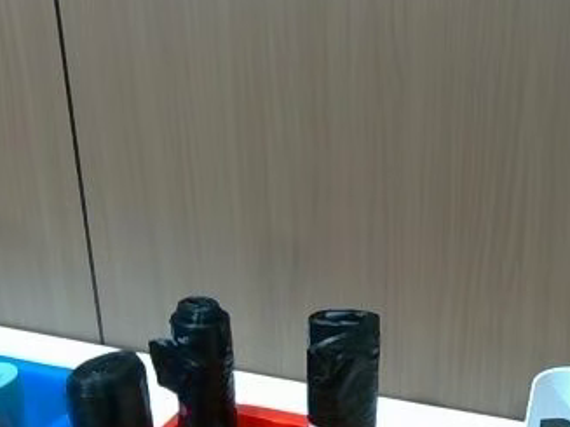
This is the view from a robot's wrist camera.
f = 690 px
The depth of the point at column 461, row 375 is 59.7 cm.
The point at column 169, row 382 has a depth from the camera of 46.0 cm.
Looking through the camera, the point at column 471, row 330 is about 58.0 cm away.
Going straight from the point at column 159, row 185 to the point at column 169, row 382 covers 26.1 cm.
The camera's distance to the point at column 457, row 4 comes out to 51.3 cm.
